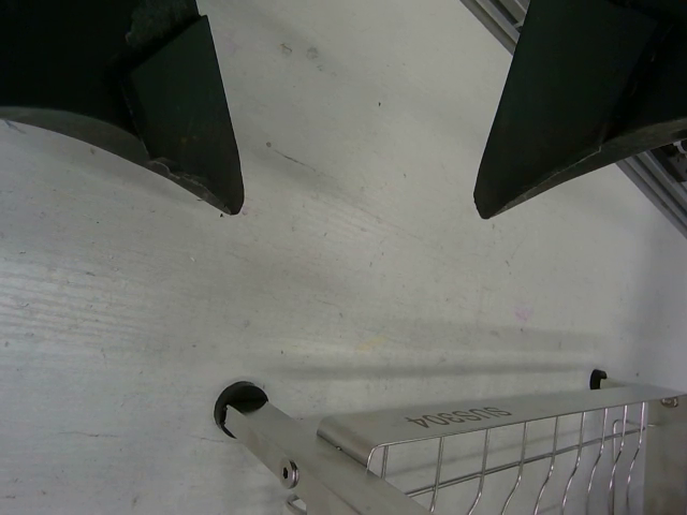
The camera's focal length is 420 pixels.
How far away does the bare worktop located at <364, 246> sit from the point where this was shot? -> 0.236 m
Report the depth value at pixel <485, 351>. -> 0.307 m
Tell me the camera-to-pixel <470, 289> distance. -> 0.295 m
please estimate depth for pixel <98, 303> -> 0.157 m
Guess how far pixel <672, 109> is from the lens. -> 0.062 m
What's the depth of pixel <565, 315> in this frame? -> 0.381 m
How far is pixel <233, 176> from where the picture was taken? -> 0.140 m
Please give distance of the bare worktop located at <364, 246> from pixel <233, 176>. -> 0.110 m
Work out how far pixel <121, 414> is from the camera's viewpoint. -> 0.163 m
